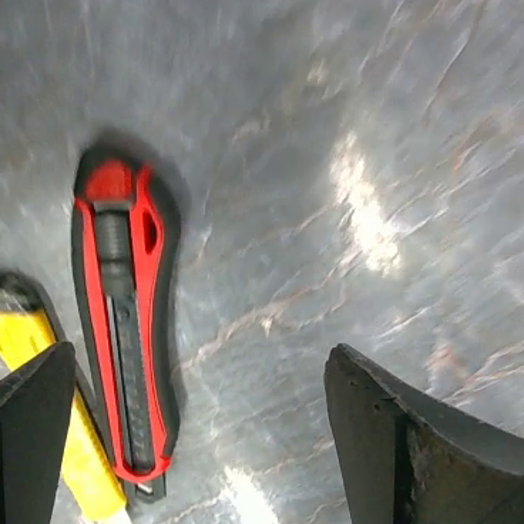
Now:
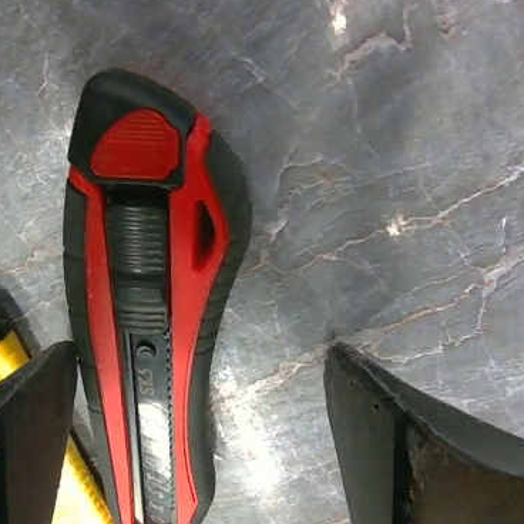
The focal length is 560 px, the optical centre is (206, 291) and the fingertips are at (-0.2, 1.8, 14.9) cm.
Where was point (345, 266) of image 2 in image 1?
[251, 260]
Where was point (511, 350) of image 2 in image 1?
[368, 316]
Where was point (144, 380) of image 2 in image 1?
[124, 338]
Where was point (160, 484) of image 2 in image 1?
[140, 424]
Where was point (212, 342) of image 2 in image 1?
[165, 306]
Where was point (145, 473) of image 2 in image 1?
[130, 416]
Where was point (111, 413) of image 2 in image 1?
[104, 366]
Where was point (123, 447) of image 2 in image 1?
[113, 395]
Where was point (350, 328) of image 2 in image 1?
[261, 303]
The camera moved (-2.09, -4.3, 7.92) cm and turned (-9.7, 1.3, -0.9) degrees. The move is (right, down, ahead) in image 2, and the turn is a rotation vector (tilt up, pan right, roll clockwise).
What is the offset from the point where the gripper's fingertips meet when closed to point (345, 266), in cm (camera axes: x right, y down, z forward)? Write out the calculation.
Match in image 1: (251, 260)
Lens distortion: small
Corrected for the turn = (251, 260) rotated by (9.7, -1.3, 0.9) degrees = (240, 164)
Disparity in x = 240 − 345 = -105 px
Pixels from centre = 240 − 206 = 34 px
Depth = (focal length × move right − pixels from centre × move ahead) ÷ disparity = (560 × (-2.09) − 34 × 7.92) ÷ (-105) = (-1170.4 − 269.28) ÷ (-105) = -1439.68 ÷ (-105) = 13.7 cm
Right of the camera = (x − centre x) × depth ÷ focal length = (345 − 206) × 13.7 ÷ 560 = 3.4 cm
Down from the camera = (y − centre y) × depth ÷ focal length = (266 − 291) × 13.7 ÷ 560 = -0.6 cm
Offset = (right, down, depth) − fingertips = (3.4, -0.6, 13.7) − (-0.2, 1.8, 14.9) = (3.6, -2.4, -1.2) cm
Between the fingers? no
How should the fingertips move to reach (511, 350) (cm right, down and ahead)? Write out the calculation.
Match in image 1: (368, 316)
Lens distortion: small
Corrected for the turn = (368, 316) rotated by (9.7, -1.3, 0.9) degrees = (356, 223)
Disparity in x = 356 − 511 = -155 px
Pixels from centre = 356 − 206 = 150 px
Depth = (focal length × move right − pixels from centre × move ahead) ÷ disparity = (560 × (-2.09) − 150 × 7.92) ÷ (-155) = (-1170.4 − 1188) ÷ (-155) = -2358.4 ÷ (-155) = 15.2 cm
Right of the camera = (x − centre x) × depth ÷ focal length = (511 − 206) × 15.2 ÷ 560 = 8.3 cm
Down from the camera = (y − centre y) × depth ÷ focal length = (350 − 291) × 15.2 ÷ 560 = 1.6 cm
Offset = (right, down, depth) − fingertips = (8.3, 1.6, 15.2) − (-0.2, 1.8, 14.9) = (8.5, -0.2, 0.3) cm
Between the fingers? no
